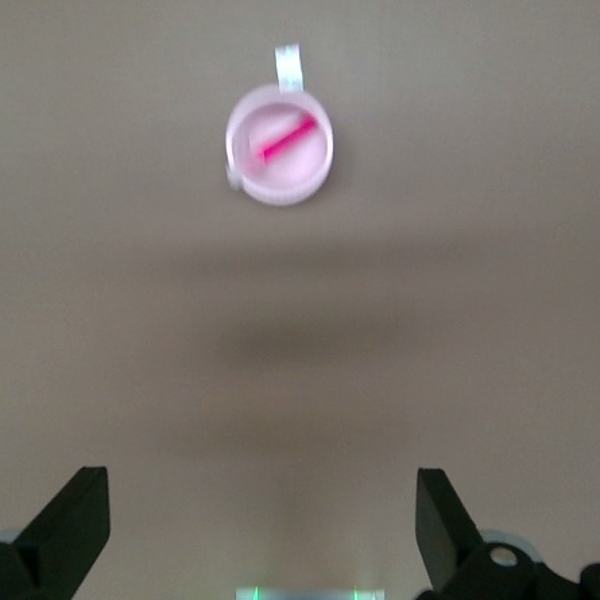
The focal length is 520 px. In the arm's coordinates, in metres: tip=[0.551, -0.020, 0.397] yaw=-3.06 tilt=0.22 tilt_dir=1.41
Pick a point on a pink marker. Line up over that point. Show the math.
Pink marker: at (277, 147)
Going straight down, the gripper lands at: (307, 228)
Gap right in the picture ≈ -0.026 m
Gap up in the picture ≈ 0.083 m
Picture right, in the arm's axes = (cos(yaw), sin(yaw)) = (cos(-3.06), sin(-3.06)) = (-0.997, -0.082)
Picture up, in the arm's axes = (-sin(yaw), cos(yaw)) = (0.082, -0.997)
Move = gap right * picture right + gap up * picture up = -0.026 * (-0.997, -0.082) + 0.083 * (0.082, -0.997) = (0.033, -0.081) m
New position = tip + move = (0.551, -0.020) + (0.033, -0.081) = (0.584, -0.101) m
Distance to move = sqrt(0.033^2 + (-0.081)^2) = 0.087 m
Lined up before the move (within 0.02 m)? 0.087 >= 0.02, so no
